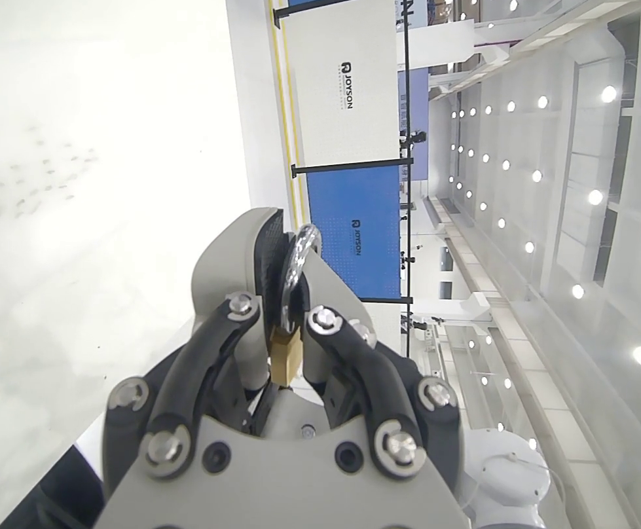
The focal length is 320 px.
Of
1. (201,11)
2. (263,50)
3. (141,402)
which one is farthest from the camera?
(263,50)

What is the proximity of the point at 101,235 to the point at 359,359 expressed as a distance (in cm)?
33.0

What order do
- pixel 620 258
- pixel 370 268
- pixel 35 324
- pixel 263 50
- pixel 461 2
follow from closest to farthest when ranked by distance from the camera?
pixel 35 324 → pixel 263 50 → pixel 370 268 → pixel 620 258 → pixel 461 2

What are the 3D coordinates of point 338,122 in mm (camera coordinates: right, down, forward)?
(177, -1339, 2868)

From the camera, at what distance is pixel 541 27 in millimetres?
6540

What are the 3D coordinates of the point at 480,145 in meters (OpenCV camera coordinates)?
(4.903, -3.660, 9.652)

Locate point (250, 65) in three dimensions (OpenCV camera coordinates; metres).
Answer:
(-0.529, -1.520, 2.222)

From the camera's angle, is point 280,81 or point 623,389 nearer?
point 280,81

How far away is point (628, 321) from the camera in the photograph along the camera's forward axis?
6280 mm

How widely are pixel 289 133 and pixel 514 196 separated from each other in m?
8.14

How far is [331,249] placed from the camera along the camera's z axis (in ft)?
11.36

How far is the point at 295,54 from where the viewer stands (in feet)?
8.81

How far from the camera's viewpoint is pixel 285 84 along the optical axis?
2821 mm

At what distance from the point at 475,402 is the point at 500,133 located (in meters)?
7.33

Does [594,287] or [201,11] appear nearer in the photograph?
[201,11]

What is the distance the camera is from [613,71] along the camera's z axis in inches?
227.85

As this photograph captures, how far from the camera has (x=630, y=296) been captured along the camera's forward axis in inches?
243.55

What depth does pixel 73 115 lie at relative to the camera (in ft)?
0.91

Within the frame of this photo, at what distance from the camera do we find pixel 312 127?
9.660ft

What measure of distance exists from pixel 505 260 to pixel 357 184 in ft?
26.45

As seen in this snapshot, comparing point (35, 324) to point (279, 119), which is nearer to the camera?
point (35, 324)

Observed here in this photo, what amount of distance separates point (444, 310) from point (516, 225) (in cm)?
305.4

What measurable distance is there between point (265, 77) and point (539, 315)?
889.7 centimetres
